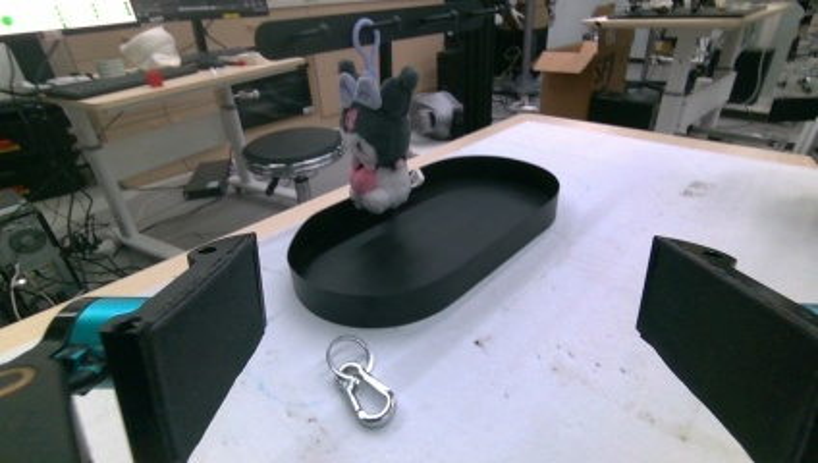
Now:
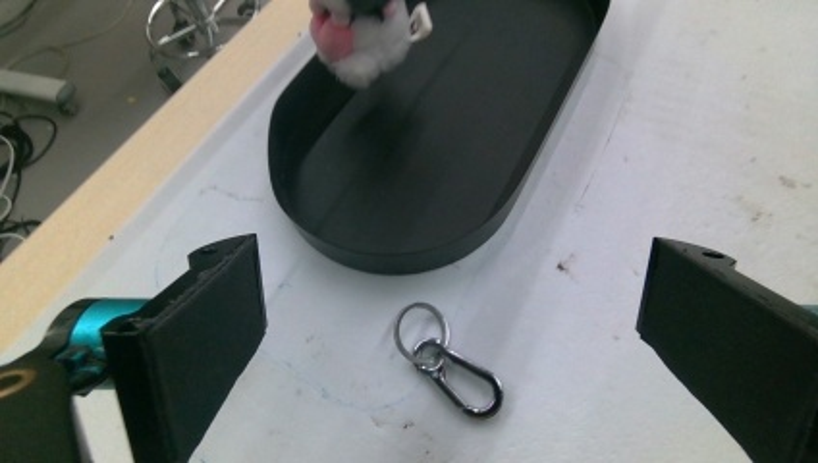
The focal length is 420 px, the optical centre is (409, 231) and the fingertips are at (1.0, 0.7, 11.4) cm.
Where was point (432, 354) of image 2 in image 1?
[351, 375]
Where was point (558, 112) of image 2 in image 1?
[511, 256]
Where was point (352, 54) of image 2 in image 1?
[374, 189]
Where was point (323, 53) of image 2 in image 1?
[354, 190]
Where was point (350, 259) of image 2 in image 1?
[321, 303]
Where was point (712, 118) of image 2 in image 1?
[631, 274]
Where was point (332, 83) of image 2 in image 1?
[356, 215]
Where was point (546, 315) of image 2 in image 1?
[454, 370]
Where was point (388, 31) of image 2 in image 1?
[397, 178]
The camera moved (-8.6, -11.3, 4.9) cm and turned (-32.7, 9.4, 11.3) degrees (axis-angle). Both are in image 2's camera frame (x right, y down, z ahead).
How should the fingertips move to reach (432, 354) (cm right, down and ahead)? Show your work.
In image 1: (351, 375)
Lens distortion: small
Corrected for the turn = (351, 375) rotated by (32.7, -9.4, -11.3) degrees = (286, 145)
Parallax in y = 145 - 354 = -209 px
Pixels from centre = 145 - 231 = -86 px
Depth = (focal length * move down - pixels from centre * move ahead) / parallax = (420 * (-11.3) - (-86) * 4.9) / (-209) = (-4746 - (-421.4)) / (-209) = -4324.6 / (-209) = 20.7 cm
Right of the camera = (x - centre x) * depth / focal length = (432 - 409) * 20.7 / 420 = 1.1 cm
Down from the camera = (y - centre y) * depth / focal length = (354 - 231) * 20.7 / 420 = 6.1 cm
Offset = (right, down, depth) - fingertips = (1.1, 6.1, 20.7) - (1.0, 0.7, 11.4) = (0.1, 5.4, 9.3) cm
Would the fingertips close on that exact spot? no
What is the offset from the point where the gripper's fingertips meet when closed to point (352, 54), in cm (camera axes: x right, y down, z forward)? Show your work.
In image 1: (374, 189)
Lens distortion: small
Corrected for the turn = (374, 189) rotated by (32.7, -9.4, -11.3) degrees = (243, -88)
Parallax in y = -88 - 54 = -142 px
Pixels from centre = -88 - 231 = -319 px
Depth = (focal length * move down - pixels from centre * move ahead) / parallax = (420 * (-11.3) - (-319) * 4.9) / (-142) = (-4746 - (-1563.1)) / (-142) = -3182.9 / (-142) = 22.4 cm
Right of the camera = (x - centre x) * depth / focal length = (352 - 409) * 22.4 / 420 = -3.0 cm
Down from the camera = (y - centre y) * depth / focal length = (54 - 231) * 22.4 / 420 = -9.4 cm
Offset = (right, down, depth) - fingertips = (-3.0, -9.4, 22.4) - (1.0, 0.7, 11.4) = (-4.0, -10.1, 11.0) cm
Would the fingertips close on that exact spot? no
